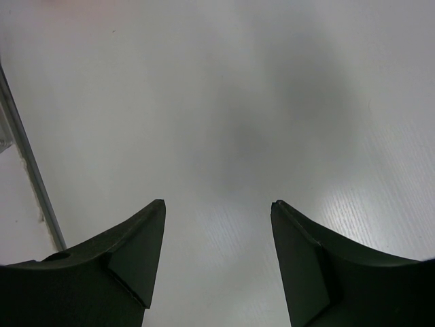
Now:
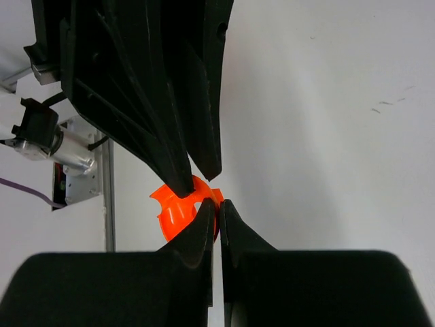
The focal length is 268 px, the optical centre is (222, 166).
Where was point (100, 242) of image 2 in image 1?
[31, 198]
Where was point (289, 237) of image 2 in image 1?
[231, 153]
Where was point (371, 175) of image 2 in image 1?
[327, 49]
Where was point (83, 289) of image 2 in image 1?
on the gripper
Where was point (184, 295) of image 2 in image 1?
on the gripper
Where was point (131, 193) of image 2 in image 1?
[46, 136]
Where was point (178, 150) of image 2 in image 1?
moved
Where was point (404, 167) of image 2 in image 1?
[372, 28]
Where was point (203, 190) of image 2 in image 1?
moved
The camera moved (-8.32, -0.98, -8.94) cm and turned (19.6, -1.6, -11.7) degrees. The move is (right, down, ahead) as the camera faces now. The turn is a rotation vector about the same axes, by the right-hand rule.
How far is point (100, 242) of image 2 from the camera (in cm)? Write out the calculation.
Match in image 1: (31, 198)
Lens distortion: small
Without the rotation = (31, 198) rotated by (-19.6, 1.6, 11.7) degrees = (15, 253)
Disparity in x = 15 - 100 = -85 px
Pixels from centre = 15 - 222 = -207 px
Depth = (focal length × move right - pixels from centre × move ahead) / disparity = (268 × (-8.32) - (-207) × (-8.94)) / (-85) = (-2229.76 - 1850.58) / (-85) = -4080.34 / (-85) = 48.0 cm
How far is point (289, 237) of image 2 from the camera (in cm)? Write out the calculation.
Match in image 1: (231, 153)
Lens distortion: small
Without the rotation = (231, 153) rotated by (-19.6, 1.6, 11.7) degrees = (232, 249)
Disparity in x = 232 - 289 = -57 px
Pixels from centre = 232 - 222 = 10 px
Depth = (focal length × move right - pixels from centre × move ahead) / disparity = (268 × (-8.32) - 10 × (-8.94)) / (-57) = (-2229.76 - (-89.4)) / (-57) = -2140.36 / (-57) = 37.6 cm
